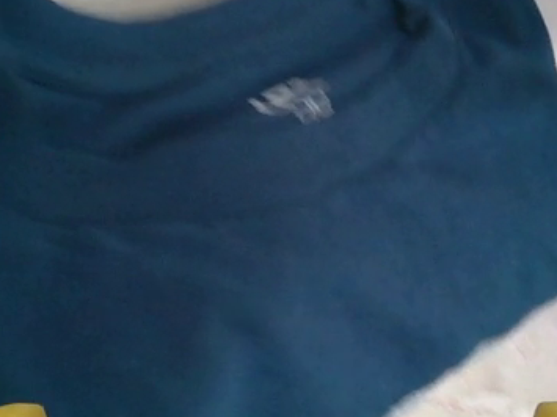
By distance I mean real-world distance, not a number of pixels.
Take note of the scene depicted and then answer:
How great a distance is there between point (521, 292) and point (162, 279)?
0.445ft

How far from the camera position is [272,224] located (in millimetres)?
190

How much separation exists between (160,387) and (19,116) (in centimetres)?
7.9

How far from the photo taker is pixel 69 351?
0.512 feet

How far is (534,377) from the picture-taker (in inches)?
11.88

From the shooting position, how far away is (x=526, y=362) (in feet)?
0.978

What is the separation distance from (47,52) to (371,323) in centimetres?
12.6

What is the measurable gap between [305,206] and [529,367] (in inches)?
6.80

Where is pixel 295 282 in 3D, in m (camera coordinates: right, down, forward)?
(0.005, 0.023, 0.190)

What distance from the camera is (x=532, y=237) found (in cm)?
23.8

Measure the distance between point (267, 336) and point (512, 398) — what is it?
0.165 meters

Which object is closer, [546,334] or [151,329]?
[151,329]

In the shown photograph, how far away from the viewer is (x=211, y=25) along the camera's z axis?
0.189 metres

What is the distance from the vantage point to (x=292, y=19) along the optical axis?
0.668 feet

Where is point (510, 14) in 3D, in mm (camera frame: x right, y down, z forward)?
(94, -79, 248)

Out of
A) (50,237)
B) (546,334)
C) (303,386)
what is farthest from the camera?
(546,334)

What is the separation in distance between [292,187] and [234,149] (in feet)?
0.074

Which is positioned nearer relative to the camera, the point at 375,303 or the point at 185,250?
the point at 185,250

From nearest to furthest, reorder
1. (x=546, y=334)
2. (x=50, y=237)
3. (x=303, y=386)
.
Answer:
1. (x=50, y=237)
2. (x=303, y=386)
3. (x=546, y=334)

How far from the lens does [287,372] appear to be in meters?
0.184

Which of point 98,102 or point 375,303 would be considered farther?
point 375,303

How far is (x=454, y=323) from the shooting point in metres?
0.216

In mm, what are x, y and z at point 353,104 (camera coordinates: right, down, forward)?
(26, -35, 209)
